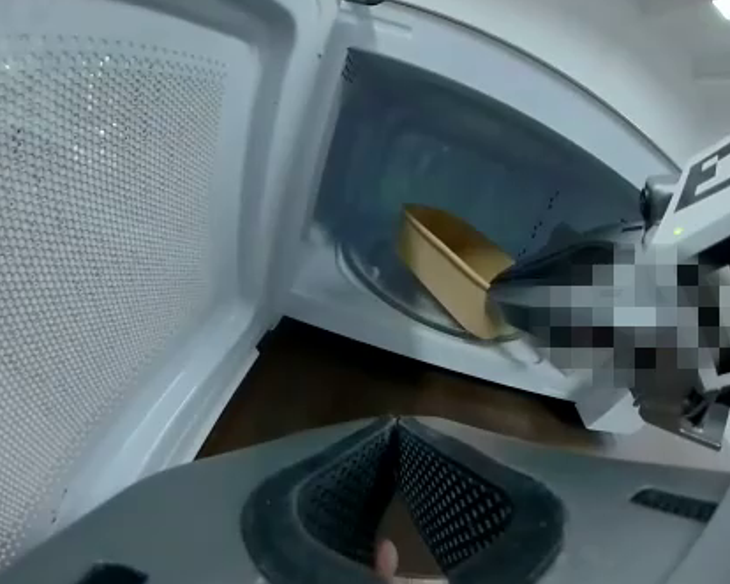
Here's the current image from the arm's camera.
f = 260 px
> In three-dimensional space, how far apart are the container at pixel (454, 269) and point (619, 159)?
0.147 meters
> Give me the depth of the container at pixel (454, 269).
0.217 meters
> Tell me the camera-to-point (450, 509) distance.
0.067 meters
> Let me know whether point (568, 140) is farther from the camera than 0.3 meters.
No
